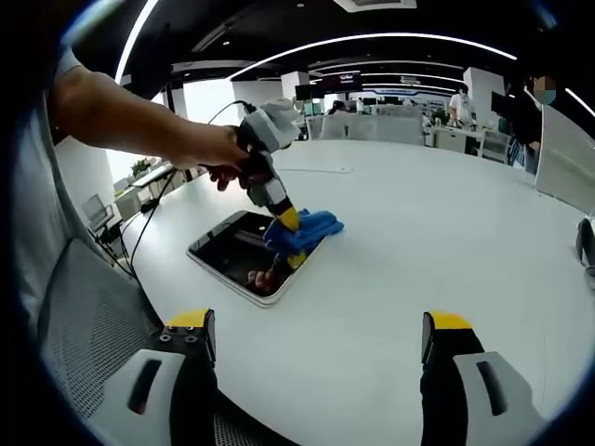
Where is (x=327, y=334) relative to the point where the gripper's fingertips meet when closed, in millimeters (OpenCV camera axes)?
(11, 53, 44)

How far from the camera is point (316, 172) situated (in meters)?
0.59

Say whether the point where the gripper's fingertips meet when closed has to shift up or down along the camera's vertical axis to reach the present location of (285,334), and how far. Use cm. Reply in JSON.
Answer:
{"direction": "down", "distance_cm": 5.5}

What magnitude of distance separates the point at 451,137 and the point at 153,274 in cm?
388.5

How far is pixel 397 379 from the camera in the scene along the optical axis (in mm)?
118

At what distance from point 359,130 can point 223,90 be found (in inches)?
173.37

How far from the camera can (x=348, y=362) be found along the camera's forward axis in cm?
14.3

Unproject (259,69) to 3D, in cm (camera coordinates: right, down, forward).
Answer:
(-119.8, -414.6, 383.8)

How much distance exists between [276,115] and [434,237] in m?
0.30

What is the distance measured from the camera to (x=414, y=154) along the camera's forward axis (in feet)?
2.38

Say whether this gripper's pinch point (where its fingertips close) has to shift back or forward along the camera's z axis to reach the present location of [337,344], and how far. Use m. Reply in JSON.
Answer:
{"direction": "forward", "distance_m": 0.033}

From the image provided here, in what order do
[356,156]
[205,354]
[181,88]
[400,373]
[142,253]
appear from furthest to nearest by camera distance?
1. [181,88]
2. [356,156]
3. [142,253]
4. [400,373]
5. [205,354]

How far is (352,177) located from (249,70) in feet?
17.30

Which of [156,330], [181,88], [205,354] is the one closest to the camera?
[205,354]

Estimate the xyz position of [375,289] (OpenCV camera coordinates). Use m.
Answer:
(0.082, 0.074, 0.211)

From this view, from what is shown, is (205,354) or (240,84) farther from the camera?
(240,84)

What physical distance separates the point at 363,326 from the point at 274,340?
0.298 feet

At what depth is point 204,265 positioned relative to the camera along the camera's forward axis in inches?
10.88

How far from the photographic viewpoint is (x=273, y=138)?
0.758 ft

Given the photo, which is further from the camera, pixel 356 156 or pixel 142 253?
pixel 356 156

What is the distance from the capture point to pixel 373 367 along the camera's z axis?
134mm

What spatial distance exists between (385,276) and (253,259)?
18.5cm

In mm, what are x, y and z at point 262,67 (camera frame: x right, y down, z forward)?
(-1108, -4137, 3766)

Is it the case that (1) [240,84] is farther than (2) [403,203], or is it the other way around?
(1) [240,84]

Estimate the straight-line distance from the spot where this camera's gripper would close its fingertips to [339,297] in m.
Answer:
0.09

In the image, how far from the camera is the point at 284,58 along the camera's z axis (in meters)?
3.45

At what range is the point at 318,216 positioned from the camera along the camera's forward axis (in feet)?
1.00
